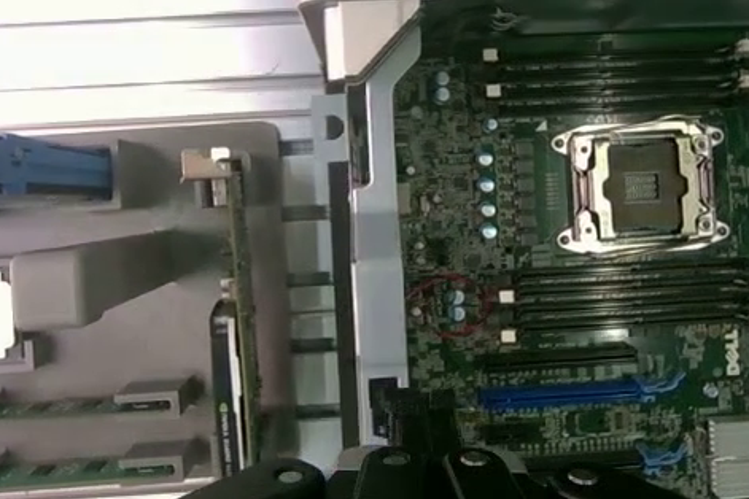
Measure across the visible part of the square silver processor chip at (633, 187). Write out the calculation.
Real size ≈ 8.3 cm
Endpoints: (573, 191), (712, 182)
Size in pixels = √((712 − 573)² + (191 − 182)²) = 139 px
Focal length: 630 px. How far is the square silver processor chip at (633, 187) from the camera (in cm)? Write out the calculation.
Distance from the camera = focal length × real size ÷ size in pixels = 630 × 8.3 ÷ 139 = 37.6 cm
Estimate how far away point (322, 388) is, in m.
0.376
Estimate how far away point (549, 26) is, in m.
0.332
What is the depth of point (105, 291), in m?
0.255
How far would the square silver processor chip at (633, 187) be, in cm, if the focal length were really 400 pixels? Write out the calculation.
Distance from the camera = focal length × real size ÷ size in pixels = 400 × 8.3 ÷ 139 = 23.9 cm
